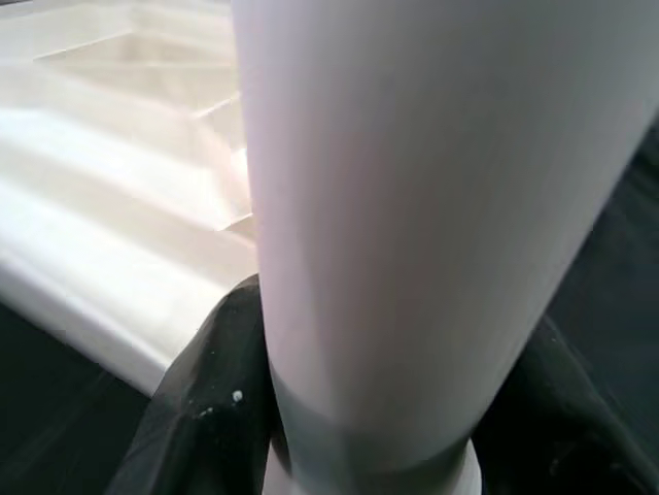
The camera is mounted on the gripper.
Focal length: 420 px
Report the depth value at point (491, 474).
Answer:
Maybe 6.2 centimetres.
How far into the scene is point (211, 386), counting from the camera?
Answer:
Approximately 5.6 centimetres.
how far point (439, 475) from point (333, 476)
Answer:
It's about 1.6 centimetres.
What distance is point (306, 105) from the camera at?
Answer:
Roughly 4.7 centimetres from the viewpoint.
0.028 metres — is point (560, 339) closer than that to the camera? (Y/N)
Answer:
N.
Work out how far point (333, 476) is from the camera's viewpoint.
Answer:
Maybe 6.3 centimetres.
